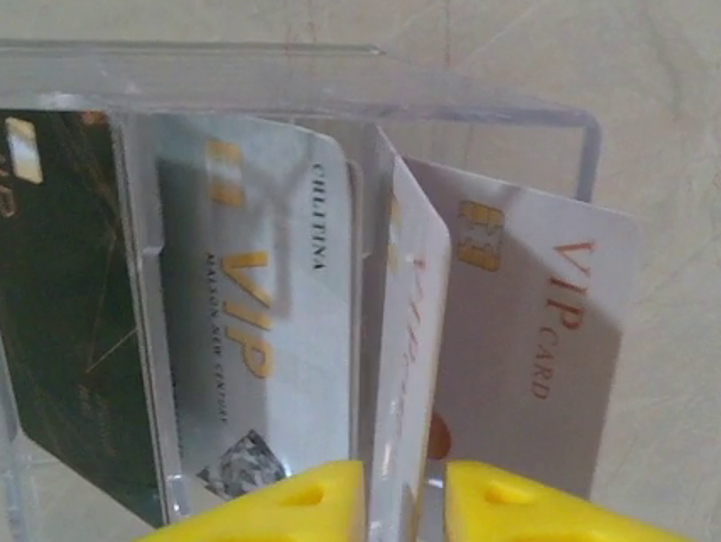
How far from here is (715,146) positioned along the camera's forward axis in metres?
0.169

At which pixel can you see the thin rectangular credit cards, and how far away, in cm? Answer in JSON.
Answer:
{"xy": [259, 330], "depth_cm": 12.4}

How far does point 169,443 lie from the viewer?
132 millimetres

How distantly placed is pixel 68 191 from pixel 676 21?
0.460ft

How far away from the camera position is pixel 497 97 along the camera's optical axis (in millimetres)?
155

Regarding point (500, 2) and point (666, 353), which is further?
point (666, 353)

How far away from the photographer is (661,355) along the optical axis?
196 millimetres

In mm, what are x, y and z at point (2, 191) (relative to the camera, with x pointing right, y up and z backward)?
(-65, 15, -124)

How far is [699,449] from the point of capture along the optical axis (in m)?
0.215

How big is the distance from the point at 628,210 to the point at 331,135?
0.351ft

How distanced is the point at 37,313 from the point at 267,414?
4.9 centimetres

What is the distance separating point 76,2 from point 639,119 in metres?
0.133

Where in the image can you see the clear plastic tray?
(250, 56)

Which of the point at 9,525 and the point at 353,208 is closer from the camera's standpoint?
the point at 353,208

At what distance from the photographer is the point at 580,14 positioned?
5.92 inches

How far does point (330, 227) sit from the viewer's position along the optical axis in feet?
0.346

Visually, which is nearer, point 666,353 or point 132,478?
point 132,478

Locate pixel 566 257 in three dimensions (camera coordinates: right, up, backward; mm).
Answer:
(29, 2, -92)

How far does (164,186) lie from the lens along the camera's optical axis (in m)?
0.126
